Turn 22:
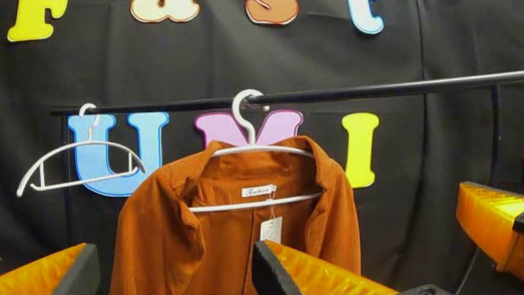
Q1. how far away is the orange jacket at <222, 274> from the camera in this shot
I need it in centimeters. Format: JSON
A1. {"answer_cm": 52.5}

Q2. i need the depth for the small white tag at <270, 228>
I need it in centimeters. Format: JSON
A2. {"answer_cm": 53.2}

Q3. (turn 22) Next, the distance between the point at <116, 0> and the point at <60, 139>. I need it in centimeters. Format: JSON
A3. {"answer_cm": 58.4}

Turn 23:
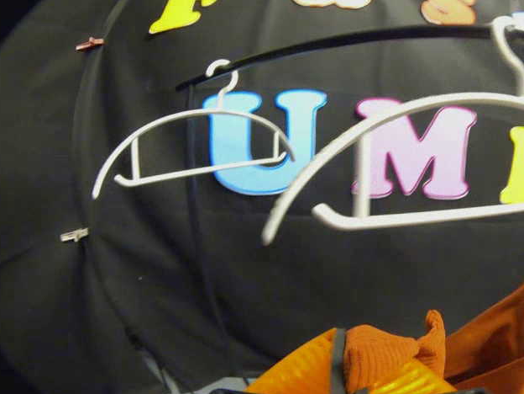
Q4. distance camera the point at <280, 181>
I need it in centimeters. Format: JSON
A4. {"answer_cm": 71.0}

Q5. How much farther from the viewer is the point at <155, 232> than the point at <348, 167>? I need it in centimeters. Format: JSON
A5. {"answer_cm": 14.4}

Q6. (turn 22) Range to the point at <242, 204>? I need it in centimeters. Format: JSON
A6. {"answer_cm": 50.9}

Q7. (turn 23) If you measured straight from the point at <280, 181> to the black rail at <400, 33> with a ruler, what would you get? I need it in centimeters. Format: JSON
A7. {"answer_cm": 55.1}

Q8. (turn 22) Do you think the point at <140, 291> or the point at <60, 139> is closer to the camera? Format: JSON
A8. {"answer": "point at <140, 291>"}

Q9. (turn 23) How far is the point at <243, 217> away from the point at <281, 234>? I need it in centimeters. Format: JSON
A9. {"answer_cm": 11.8}

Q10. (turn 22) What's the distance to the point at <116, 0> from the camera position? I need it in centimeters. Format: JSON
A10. {"answer_cm": 90.4}

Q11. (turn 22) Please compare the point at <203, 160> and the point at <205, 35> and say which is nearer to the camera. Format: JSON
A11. {"answer": "point at <203, 160>"}

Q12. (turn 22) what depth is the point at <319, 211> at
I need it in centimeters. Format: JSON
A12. {"answer_cm": 50.1}

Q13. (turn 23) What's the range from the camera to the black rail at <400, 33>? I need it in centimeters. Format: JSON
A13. {"answer_cm": 17.8}

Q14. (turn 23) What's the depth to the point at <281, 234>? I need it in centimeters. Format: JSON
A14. {"answer_cm": 74.2}

